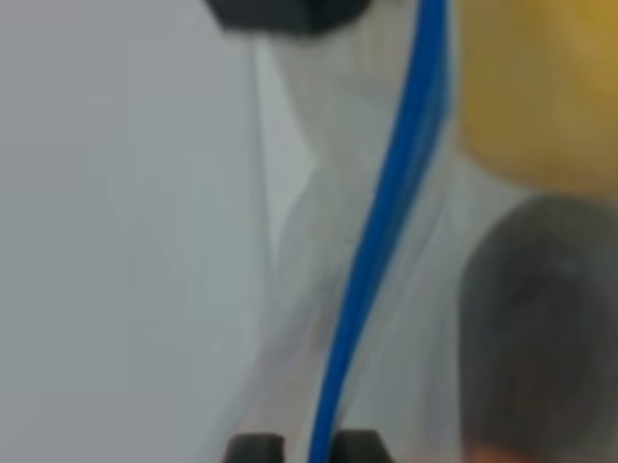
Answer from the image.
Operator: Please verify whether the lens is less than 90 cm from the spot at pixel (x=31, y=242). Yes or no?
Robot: yes
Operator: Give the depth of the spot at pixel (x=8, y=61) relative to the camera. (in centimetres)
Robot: approx. 39.2 cm
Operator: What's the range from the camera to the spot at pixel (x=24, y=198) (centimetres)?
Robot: approx. 38.5 cm
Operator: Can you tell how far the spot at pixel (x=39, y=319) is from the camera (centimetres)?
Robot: approx. 38.2 cm
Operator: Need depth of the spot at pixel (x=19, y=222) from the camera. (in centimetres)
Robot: approx. 38.6 cm
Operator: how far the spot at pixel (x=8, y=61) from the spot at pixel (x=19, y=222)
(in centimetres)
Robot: approx. 6.7 cm
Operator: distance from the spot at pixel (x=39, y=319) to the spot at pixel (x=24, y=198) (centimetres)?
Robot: approx. 5.0 cm
